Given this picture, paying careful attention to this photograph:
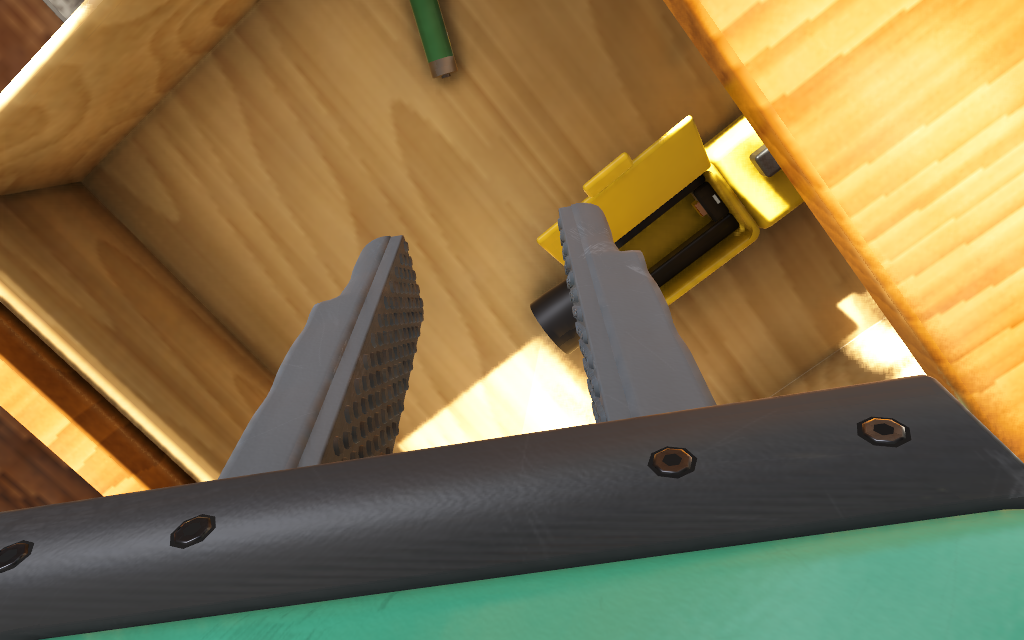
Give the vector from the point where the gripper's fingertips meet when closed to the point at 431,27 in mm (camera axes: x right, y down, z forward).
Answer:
(-34, -131, 158)

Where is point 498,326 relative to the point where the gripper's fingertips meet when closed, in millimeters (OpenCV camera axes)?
(-2, 20, 219)

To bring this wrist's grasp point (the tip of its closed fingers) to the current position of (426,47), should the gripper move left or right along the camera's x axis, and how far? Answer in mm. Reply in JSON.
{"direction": "left", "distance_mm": 37}

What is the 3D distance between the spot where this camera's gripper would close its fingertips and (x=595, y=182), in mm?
124

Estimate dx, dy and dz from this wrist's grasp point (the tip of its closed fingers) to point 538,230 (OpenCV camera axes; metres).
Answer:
(0.021, -0.035, 0.202)

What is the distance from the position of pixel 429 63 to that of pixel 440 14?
0.024 m

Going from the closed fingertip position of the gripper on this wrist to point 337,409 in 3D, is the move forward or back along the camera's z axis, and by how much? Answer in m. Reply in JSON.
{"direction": "back", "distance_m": 0.075}

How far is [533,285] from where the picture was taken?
1.301ft

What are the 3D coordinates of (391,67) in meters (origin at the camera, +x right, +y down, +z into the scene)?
(-0.064, -0.134, 0.362)

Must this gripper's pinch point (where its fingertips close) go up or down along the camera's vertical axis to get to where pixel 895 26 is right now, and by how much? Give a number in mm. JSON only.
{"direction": "up", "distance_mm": 64}

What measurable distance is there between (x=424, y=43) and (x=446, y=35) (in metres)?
0.012

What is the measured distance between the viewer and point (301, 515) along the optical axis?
0.071m

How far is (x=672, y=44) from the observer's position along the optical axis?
14.01 inches

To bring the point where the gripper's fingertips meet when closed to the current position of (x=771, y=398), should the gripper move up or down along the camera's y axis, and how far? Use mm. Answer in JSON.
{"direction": "down", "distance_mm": 24}

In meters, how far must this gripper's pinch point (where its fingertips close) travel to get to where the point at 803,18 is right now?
0.108

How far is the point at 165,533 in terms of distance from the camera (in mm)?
72

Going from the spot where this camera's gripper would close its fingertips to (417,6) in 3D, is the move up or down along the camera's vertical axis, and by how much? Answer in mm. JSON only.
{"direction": "up", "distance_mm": 141}

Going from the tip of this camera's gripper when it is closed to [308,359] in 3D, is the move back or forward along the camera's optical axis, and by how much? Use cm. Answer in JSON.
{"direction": "back", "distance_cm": 6.0}

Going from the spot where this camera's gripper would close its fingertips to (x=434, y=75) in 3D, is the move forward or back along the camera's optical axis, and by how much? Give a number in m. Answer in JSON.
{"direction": "forward", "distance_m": 0.167}

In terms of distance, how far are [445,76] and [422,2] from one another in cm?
3.6
